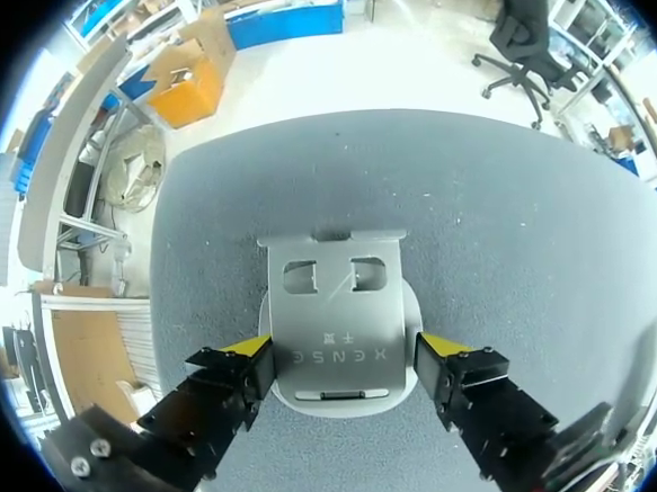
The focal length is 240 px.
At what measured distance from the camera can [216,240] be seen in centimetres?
13.3

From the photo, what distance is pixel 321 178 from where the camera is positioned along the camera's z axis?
0.442 feet

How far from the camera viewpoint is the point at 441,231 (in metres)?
0.123

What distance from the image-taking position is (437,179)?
0.422 feet

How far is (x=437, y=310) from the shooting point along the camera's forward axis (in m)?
0.115

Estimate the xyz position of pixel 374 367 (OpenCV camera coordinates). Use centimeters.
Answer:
(2.0, 5.3, 9.3)

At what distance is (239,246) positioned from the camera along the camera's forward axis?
5.14 inches

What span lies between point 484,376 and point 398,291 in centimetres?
5.2

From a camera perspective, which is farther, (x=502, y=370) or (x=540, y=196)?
(x=540, y=196)

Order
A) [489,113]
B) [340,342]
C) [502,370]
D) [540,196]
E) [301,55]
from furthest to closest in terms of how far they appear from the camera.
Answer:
[301,55]
[489,113]
[540,196]
[340,342]
[502,370]

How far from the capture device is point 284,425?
10.9cm

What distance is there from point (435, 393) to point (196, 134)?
58.34 inches

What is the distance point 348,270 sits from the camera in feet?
0.337

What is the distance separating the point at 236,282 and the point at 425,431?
5.65 inches

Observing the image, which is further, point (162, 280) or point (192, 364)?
point (162, 280)

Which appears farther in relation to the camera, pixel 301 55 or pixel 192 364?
pixel 301 55

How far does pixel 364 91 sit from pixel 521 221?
3.913 ft

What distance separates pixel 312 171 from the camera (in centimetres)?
13.6

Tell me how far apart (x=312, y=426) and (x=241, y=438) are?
5.2 centimetres

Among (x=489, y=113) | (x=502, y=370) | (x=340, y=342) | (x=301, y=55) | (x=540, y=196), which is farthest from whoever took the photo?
(x=301, y=55)

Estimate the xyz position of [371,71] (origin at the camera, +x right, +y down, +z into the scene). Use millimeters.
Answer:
(218, -988, 1056)

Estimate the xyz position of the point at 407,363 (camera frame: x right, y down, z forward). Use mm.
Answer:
(39, 60, 105)

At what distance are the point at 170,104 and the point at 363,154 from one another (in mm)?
1461
